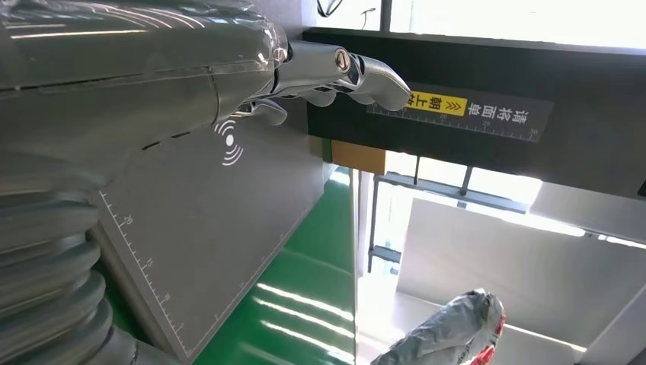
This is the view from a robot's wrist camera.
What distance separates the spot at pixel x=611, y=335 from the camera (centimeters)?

188.9

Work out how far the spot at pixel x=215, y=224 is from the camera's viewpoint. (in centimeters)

29.2

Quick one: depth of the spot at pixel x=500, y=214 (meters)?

1.841

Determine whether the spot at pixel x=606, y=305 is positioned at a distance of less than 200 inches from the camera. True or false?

True

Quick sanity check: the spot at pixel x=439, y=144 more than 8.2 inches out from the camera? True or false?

True

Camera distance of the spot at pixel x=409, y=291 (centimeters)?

221.2

